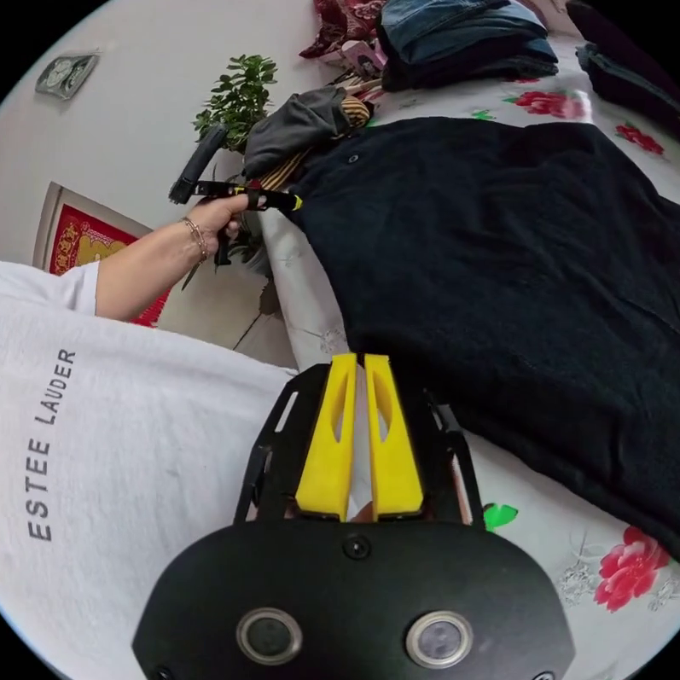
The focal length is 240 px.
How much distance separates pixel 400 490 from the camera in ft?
0.187

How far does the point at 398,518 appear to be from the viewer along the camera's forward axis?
5.2 centimetres

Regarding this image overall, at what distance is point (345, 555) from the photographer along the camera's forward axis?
1.52 inches

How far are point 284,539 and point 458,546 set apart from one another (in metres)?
0.040

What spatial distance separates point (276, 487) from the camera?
5.9 centimetres

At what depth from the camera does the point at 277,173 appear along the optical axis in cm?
53.0

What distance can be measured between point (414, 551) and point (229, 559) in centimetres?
4.2

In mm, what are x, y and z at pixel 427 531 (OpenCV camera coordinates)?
(20, 43, 41)

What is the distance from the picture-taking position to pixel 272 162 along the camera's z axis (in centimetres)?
50.4

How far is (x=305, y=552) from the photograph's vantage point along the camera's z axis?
3.9cm

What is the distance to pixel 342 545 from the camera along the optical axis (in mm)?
40

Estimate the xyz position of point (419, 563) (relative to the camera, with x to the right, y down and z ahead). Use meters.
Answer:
(0.017, 0.047, 0.035)

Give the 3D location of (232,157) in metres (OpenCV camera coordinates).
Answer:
(-0.562, -0.962, 0.981)

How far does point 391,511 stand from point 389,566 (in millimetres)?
18

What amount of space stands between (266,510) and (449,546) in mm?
48

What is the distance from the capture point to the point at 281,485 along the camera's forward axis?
2.35 inches
